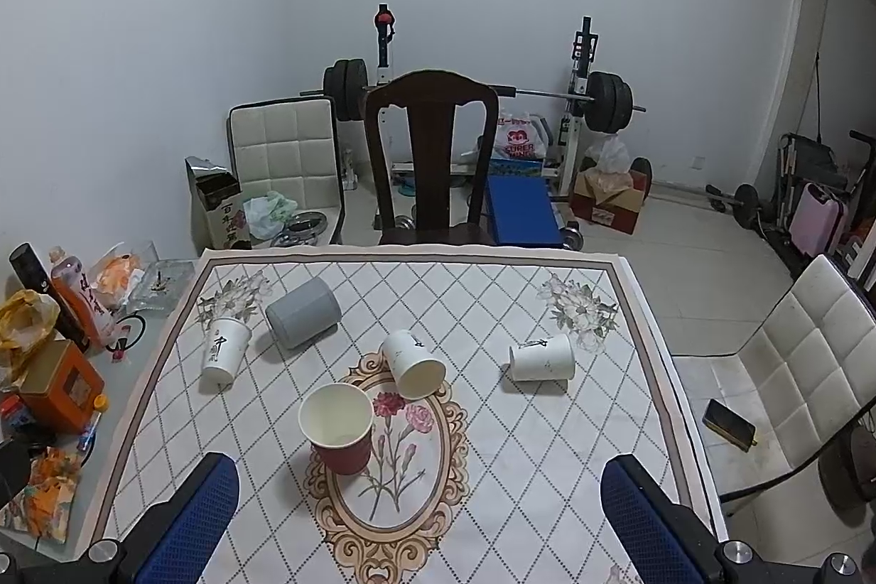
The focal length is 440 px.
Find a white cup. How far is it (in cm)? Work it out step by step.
Pixel: (413, 363)
Endpoints: (382, 343), (436, 391)
Size in pixels = sqrt((436 - 382)**2 + (391 - 343)**2) = 72 px
True size ~ 10.6 cm
Distance = focal length * true size / size in pixels = 440 * 10.6 / 72 = 64.8 cm
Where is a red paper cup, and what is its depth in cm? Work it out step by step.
Pixel: (339, 423)
Endpoints: (300, 429), (371, 429)
Size in pixels = 371 - 300 = 71 px
True size ~ 8.5 cm
Distance = focal length * true size / size in pixels = 440 * 8.5 / 71 = 52.7 cm
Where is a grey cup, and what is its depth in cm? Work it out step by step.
Pixel: (303, 313)
Endpoints: (273, 331), (333, 295)
Size in pixels = sqrt((333 - 273)**2 + (331 - 295)**2) = 70 px
True size ~ 11.2 cm
Distance = focal length * true size / size in pixels = 440 * 11.2 / 70 = 70.4 cm
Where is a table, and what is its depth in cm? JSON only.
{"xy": [494, 532], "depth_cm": 50.0}
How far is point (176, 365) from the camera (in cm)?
68.5
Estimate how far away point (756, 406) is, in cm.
91.8
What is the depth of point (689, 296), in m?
1.840
